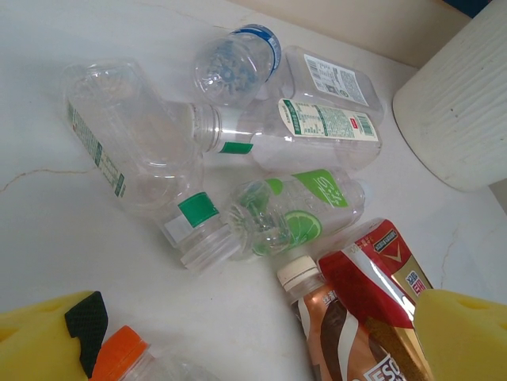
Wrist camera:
- quick one: gripper goes right, does it move toward the green-and-white label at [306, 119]?
- yes
- which way sideways does the bottle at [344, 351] need to go in the picture to line up with the gripper?
- left
- As seen in this image, should the gripper go up or down to move away from the bottle?
- up
